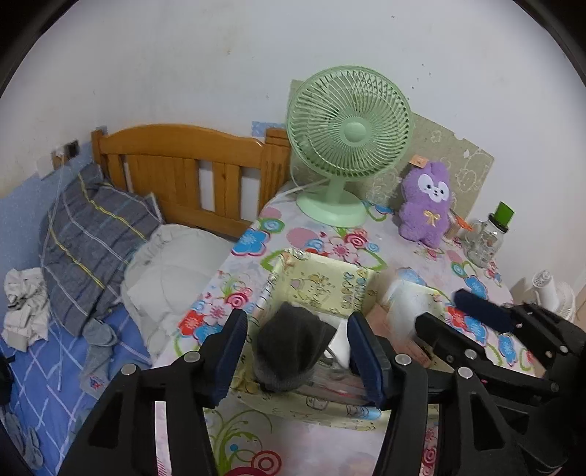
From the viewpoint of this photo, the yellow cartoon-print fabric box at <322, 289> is 25.8 cm away.
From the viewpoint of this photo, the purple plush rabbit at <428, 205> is 44.6 cm away.
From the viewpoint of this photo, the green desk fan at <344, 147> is 32.4 cm away.
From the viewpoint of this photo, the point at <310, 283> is 25.6 cm away.
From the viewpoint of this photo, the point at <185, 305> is 36.4 cm away.
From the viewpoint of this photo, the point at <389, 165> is 36.3 cm away.
